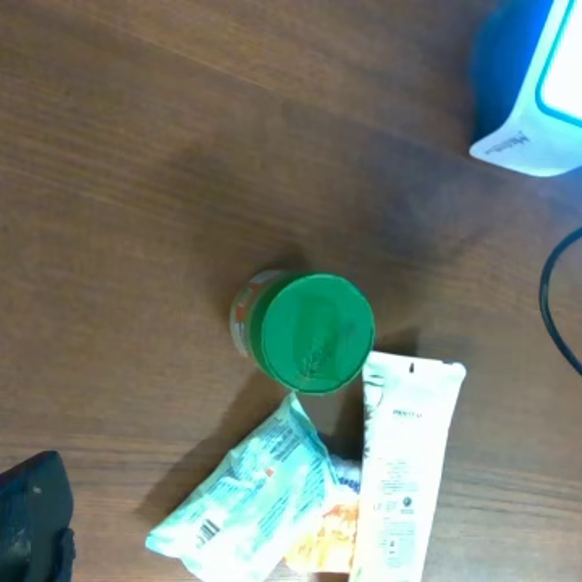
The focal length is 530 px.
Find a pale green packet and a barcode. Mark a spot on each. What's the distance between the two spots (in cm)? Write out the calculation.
Pale green packet: at (257, 503), depth ≈ 33.2 cm
Barcode: at (207, 532), depth ≈ 32.8 cm
Difference in the image plane ≈ 3.5 cm
Depth difference = 33.2 - 32.8 = 0.4 cm
Distance = √(difference in the image plane² + depth difference²) = √(3.5² + 0.4²) = 3.5 cm
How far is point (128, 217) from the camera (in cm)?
32.8
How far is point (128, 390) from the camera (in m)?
0.33
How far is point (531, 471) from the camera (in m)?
0.46
